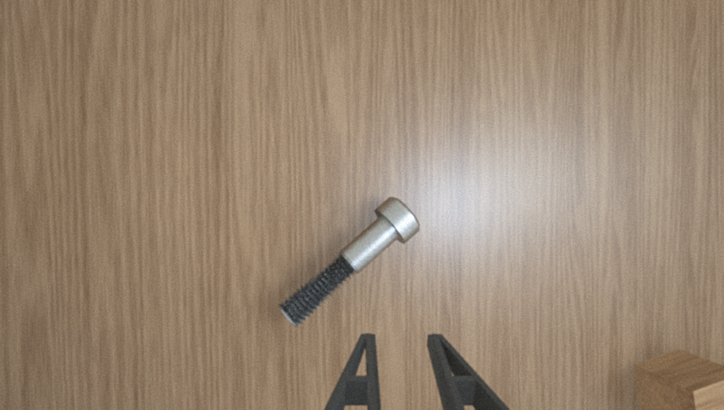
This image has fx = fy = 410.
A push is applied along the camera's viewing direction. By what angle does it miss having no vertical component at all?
76 degrees

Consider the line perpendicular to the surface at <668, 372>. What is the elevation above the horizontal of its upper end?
0 degrees

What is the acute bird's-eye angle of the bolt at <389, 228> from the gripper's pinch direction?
40 degrees

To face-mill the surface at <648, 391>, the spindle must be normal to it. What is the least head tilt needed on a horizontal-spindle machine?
0 degrees

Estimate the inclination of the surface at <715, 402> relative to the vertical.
90 degrees

